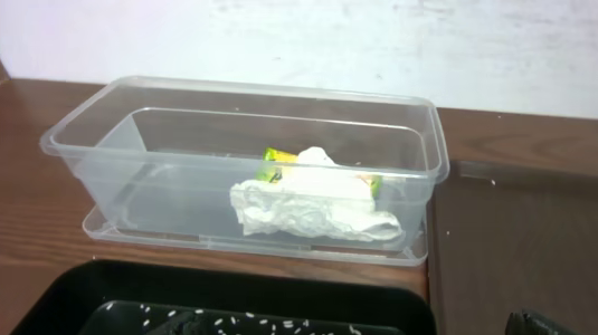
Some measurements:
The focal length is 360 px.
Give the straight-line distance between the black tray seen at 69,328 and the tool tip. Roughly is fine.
~27 centimetres.
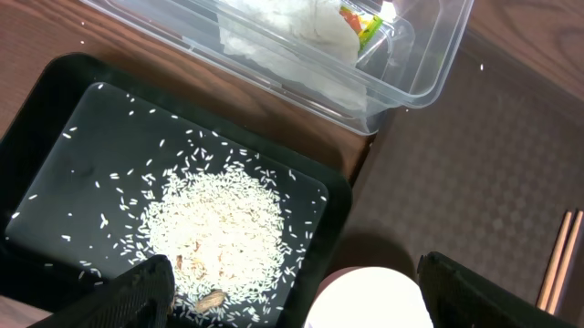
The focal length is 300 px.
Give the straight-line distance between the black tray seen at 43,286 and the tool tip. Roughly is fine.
~26 centimetres.
